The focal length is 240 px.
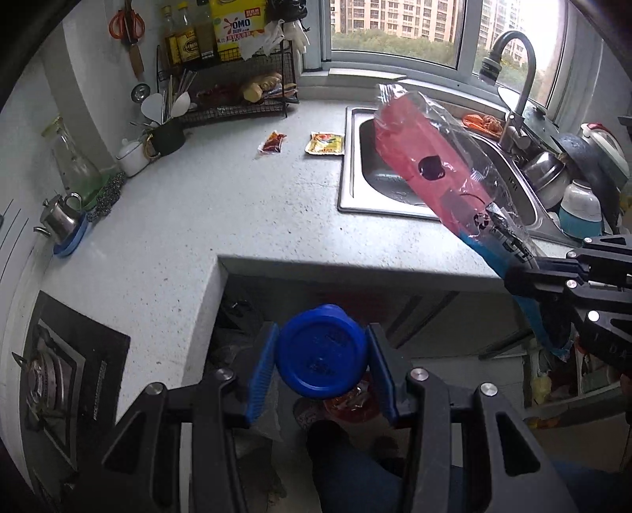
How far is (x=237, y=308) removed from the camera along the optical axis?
0.477 m

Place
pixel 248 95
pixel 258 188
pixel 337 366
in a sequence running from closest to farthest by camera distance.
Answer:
pixel 337 366
pixel 258 188
pixel 248 95

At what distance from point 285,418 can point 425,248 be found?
0.806m

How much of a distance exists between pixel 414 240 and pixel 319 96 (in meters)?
0.527

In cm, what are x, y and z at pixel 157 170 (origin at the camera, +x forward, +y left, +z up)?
(41.6, 35.4, 20.9)

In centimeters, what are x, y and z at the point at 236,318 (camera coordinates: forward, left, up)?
(55.2, 19.9, -12.8)

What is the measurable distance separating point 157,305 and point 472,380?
112.7cm

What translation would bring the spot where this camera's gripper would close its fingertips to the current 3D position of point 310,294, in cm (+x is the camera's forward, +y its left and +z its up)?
(25.5, 1.4, -1.1)

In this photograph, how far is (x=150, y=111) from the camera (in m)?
0.385

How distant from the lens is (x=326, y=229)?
0.304 m

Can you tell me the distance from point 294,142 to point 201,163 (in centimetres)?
19.1

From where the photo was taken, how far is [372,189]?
34.3 centimetres

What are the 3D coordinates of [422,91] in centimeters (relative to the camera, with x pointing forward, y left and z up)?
(49.9, -28.5, 48.1)

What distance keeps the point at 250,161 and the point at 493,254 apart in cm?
40.9

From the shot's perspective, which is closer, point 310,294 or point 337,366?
point 337,366

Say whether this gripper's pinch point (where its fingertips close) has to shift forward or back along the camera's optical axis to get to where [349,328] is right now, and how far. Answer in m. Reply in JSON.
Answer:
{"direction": "back", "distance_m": 0.031}

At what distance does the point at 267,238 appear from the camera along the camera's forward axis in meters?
0.299

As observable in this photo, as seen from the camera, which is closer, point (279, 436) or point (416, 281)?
point (416, 281)

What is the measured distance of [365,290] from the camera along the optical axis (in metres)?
0.318

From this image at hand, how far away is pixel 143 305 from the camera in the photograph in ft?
0.819

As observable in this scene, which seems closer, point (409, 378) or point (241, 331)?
point (409, 378)

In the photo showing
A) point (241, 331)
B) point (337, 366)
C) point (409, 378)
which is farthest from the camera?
point (241, 331)

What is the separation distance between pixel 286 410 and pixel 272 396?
0.371 feet

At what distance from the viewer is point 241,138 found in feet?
1.495

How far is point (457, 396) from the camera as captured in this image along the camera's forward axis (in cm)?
6.5

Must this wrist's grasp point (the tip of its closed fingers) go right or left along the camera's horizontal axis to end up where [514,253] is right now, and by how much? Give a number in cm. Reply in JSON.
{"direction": "right", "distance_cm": 10.6}

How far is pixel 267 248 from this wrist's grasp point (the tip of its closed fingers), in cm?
18.1
